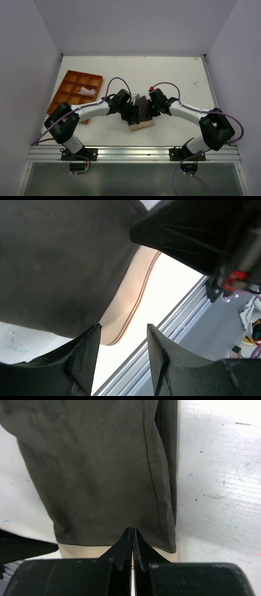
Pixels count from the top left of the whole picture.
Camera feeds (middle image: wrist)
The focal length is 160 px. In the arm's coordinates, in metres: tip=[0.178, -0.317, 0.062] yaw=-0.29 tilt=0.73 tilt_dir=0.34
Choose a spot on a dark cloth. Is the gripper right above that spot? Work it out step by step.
Dark cloth: at (52, 261)
Spot straight below the gripper: (99, 304)
Error right in the picture ~ -0.043 m
Error up in the picture ~ 0.055 m
Picture right, in the arm's axes = (cos(yaw), sin(yaw)) = (cos(-0.29), sin(-0.29)) = (0.958, -0.286)
Picture up, in the arm's axes = (-sin(yaw), cos(yaw)) = (0.286, 0.958)
Move = error right * picture right + error up * picture up = -0.043 * (0.958, -0.286) + 0.055 * (0.286, 0.958) = (-0.025, 0.065) m
Target = tip + move = (0.178, -0.317) + (-0.025, 0.065) = (0.153, -0.252) m
Distance to move = sqrt((-0.025)**2 + 0.065**2) = 0.070 m
Lined up (within 0.02 m)? 0.070 >= 0.02, so no
